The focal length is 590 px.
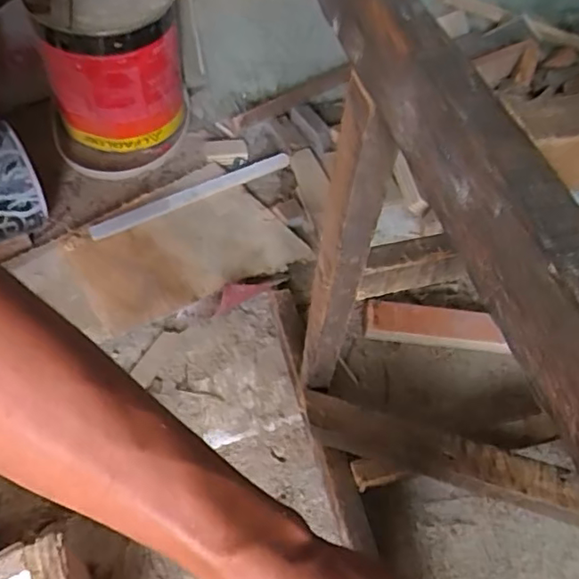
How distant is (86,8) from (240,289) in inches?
13.26

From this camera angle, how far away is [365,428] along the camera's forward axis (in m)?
0.443

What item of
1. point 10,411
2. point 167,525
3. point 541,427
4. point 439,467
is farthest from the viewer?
point 541,427

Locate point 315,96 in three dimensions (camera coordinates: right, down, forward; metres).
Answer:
(0.032, -0.238, 0.723)

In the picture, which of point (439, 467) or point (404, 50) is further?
point (439, 467)

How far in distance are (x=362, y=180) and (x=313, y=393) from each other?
0.737 ft

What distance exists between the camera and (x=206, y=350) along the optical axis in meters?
0.543

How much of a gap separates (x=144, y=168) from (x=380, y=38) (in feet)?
1.588

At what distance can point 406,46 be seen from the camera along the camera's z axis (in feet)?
0.683

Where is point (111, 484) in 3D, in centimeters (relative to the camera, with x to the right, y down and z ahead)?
(-7.8, 8.5, 25.7)

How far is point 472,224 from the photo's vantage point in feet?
0.613

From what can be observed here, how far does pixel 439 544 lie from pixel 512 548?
5.7cm

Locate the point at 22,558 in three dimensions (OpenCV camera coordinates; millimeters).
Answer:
(-151, 153, 332)

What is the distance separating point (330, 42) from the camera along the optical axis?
68.8cm

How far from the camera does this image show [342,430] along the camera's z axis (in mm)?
443

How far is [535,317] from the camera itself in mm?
163

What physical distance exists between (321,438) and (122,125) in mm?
420

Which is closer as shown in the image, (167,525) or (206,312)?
(167,525)

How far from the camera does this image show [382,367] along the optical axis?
21.16 inches

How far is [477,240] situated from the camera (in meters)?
0.185

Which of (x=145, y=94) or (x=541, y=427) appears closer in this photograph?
(x=541, y=427)

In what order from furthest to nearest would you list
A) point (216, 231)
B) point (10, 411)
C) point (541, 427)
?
point (216, 231) → point (541, 427) → point (10, 411)

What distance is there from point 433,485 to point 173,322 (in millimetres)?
271
